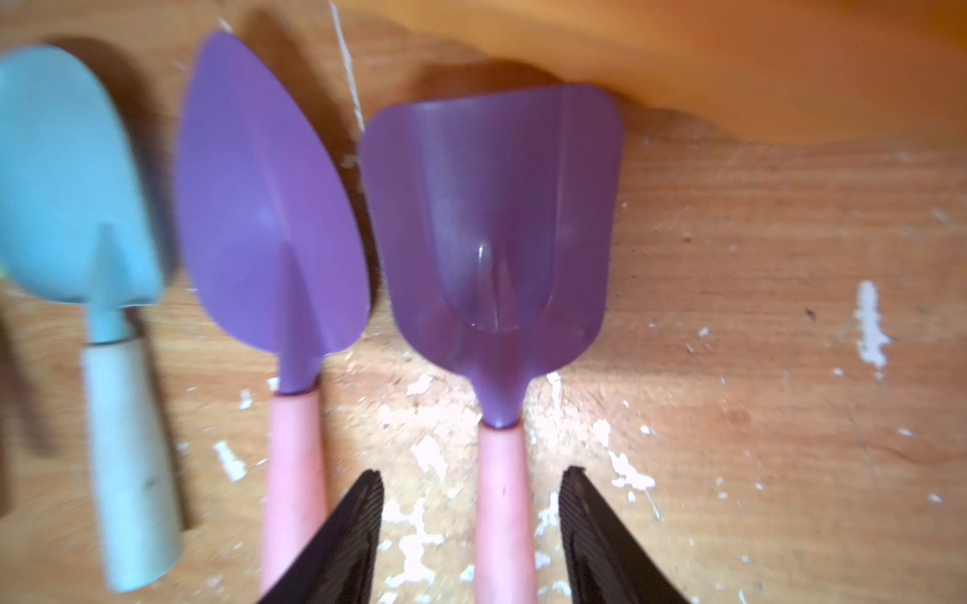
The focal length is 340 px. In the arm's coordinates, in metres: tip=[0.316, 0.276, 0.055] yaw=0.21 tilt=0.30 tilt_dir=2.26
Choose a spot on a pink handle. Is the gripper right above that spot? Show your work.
Pink handle: at (295, 463)
Going straight down, the gripper lands at: (486, 432)
Gap right in the picture ≈ -0.072 m
Gap up in the picture ≈ -0.016 m
Picture right, in the arm's axes = (cos(yaw), sin(yaw)) = (cos(0.21), sin(0.21)) = (0.978, 0.208)
Picture up, in the arm's axes = (-sin(yaw), cos(yaw)) = (-0.208, 0.978)
Move = gap right × picture right + gap up × picture up = -0.072 × (0.978, 0.208) + (-0.016) × (-0.208, 0.978) = (-0.067, -0.031) m
Target = tip + move = (0.316, 0.276) + (-0.067, -0.031) = (0.249, 0.245) m
Length of the move = √((-0.067)² + (-0.031)²) = 0.074 m
Lined up (within 0.02 m)? 0.074 ≥ 0.02, so no
